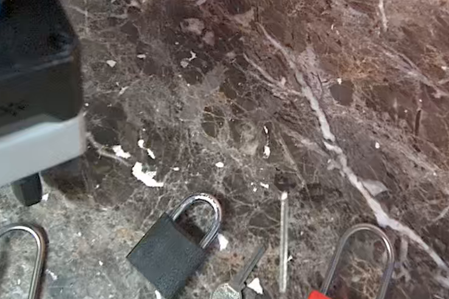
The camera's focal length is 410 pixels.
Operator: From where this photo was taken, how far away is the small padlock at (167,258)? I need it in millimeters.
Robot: 211mm
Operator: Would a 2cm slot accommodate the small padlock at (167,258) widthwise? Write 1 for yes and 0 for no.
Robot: 0
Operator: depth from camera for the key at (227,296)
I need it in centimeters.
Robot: 21.3cm
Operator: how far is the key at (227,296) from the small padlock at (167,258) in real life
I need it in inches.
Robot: 1.4in
